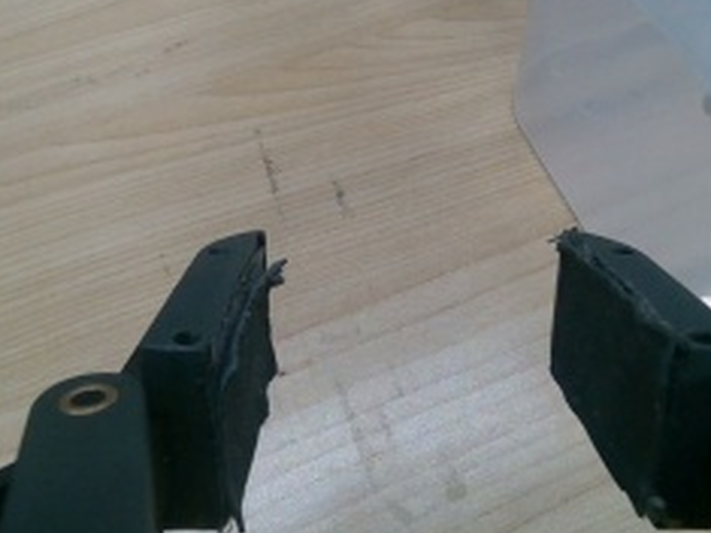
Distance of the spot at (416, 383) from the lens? 7.8 inches
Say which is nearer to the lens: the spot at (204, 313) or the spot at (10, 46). The spot at (204, 313)
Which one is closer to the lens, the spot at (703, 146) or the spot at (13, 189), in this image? The spot at (703, 146)
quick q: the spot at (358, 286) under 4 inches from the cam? No
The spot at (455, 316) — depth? 8.1 inches
